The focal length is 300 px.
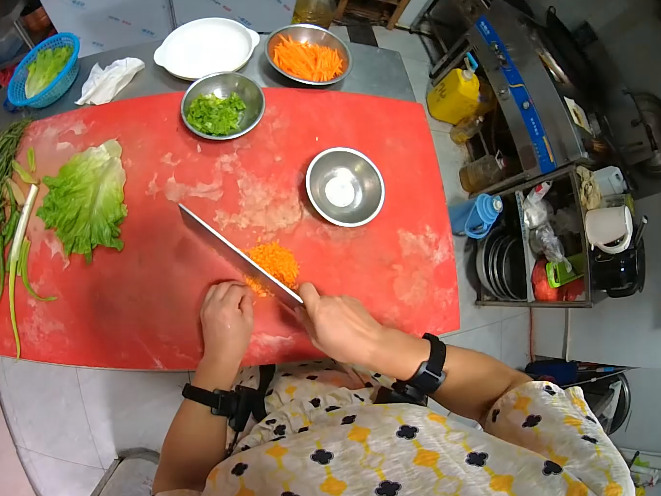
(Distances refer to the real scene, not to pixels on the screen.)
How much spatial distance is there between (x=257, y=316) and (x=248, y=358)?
0.07m

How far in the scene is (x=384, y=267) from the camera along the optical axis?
20.95 inches

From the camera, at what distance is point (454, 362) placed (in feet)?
1.03

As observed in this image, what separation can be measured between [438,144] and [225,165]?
1487mm

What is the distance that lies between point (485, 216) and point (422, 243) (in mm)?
906

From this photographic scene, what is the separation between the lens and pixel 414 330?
532mm

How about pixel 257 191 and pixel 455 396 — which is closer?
pixel 455 396

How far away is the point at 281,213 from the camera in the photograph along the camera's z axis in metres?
0.49

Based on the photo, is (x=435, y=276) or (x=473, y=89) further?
(x=473, y=89)

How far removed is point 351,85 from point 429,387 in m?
0.60

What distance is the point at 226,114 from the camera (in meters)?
0.46

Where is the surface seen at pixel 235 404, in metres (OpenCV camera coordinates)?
(-0.129, 0.222, 0.366)

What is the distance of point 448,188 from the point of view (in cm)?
163.1

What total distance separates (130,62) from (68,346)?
0.57 metres

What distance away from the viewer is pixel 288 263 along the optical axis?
1.551ft

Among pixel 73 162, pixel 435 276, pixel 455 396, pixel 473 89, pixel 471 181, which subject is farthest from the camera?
pixel 471 181

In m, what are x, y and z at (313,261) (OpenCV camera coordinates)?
(-0.028, 0.022, 0.495)

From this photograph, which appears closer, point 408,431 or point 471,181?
point 408,431

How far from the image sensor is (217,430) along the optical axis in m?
0.31

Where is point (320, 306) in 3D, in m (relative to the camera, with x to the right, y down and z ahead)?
(-0.012, 0.069, 0.351)

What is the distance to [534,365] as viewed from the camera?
1.69 meters

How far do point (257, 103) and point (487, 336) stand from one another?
1.70m

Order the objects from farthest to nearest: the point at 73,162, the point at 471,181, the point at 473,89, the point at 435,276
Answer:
the point at 471,181
the point at 473,89
the point at 435,276
the point at 73,162
